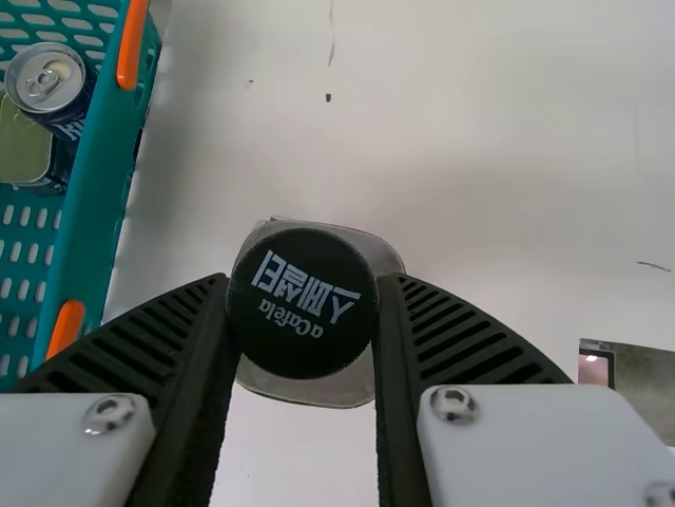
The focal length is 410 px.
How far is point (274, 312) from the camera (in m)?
0.104
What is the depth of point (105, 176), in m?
0.243
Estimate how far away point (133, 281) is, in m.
0.271
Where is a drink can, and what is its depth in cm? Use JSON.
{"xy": [50, 83], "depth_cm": 28.3}
